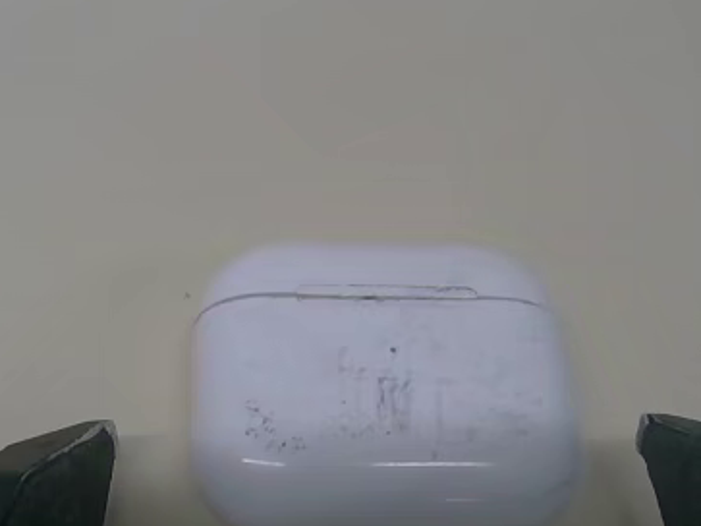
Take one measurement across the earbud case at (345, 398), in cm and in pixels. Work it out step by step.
Real size ≈ 4.8 cm
Endpoints: (192, 396), (572, 401)
Apparent size = √((572 - 192)² + (401 - 396)²) = 380 px
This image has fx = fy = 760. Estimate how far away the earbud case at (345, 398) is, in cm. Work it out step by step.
Depth = focal length × real size / apparent size = 760 × 4.8 / 380 = 9.6 cm
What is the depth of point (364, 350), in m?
0.095
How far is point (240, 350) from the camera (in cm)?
9.5
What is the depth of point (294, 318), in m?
0.097
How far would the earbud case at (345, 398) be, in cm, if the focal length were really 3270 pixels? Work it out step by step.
Depth = focal length × real size / apparent size = 3270 × 4.8 / 380 = 41.3 cm
